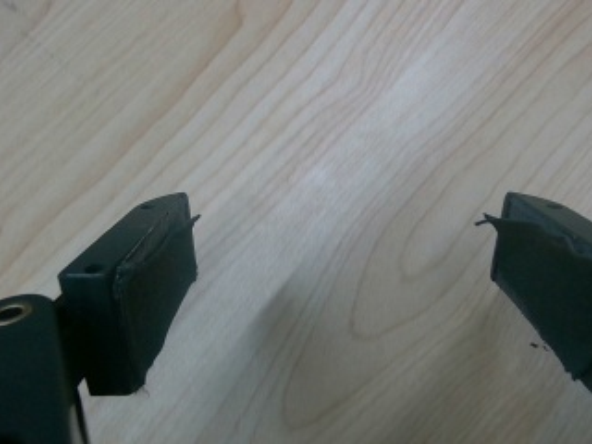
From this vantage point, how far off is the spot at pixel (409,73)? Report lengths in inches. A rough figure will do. 6 in
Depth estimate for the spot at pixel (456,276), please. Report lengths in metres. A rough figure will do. 0.11 m
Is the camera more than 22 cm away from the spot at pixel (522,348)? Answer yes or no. no
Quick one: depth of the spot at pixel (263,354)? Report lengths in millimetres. 118 mm
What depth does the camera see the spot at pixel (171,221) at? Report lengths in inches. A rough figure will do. 4 in
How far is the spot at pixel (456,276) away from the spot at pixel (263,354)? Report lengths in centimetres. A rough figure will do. 6 cm
